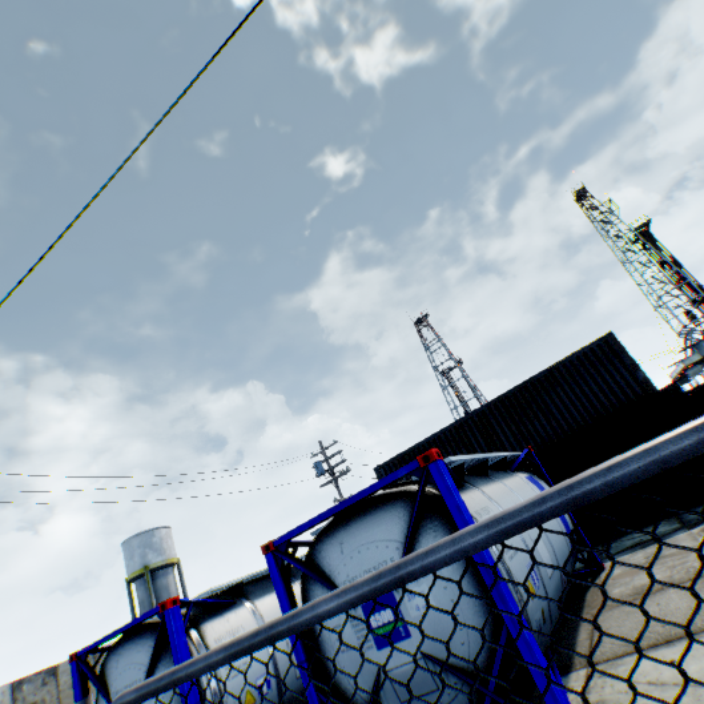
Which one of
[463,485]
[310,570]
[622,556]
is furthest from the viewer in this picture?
[622,556]

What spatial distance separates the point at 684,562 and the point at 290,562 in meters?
6.94

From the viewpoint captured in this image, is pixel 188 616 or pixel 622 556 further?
pixel 622 556

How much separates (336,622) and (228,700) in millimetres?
3105

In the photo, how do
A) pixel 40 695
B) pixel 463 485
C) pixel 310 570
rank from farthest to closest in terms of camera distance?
1. pixel 40 695
2. pixel 463 485
3. pixel 310 570

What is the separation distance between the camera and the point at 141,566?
36.8 metres

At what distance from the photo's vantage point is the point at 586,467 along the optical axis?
12827 mm

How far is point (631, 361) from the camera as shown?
16235 mm

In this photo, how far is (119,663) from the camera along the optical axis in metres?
7.32

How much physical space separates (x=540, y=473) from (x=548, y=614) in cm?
522

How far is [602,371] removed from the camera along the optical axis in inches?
659

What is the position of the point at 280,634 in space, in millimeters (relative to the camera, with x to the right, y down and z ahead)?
(-230, 916, 1366)

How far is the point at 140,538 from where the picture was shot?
37.8m

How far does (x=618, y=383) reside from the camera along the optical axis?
16.4 meters

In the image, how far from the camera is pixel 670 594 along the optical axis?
20.7 ft

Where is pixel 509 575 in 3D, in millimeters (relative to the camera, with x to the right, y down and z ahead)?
(1788, 2558, 4761)

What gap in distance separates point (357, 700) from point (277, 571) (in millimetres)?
1774

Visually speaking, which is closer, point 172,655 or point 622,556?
point 172,655

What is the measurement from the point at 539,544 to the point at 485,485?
1152 mm

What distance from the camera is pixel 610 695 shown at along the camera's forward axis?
14.7ft

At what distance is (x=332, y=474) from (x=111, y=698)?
19011 mm

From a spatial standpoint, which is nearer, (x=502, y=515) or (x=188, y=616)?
(x=502, y=515)

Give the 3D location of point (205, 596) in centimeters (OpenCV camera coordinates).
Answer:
(-281, 475, 820)
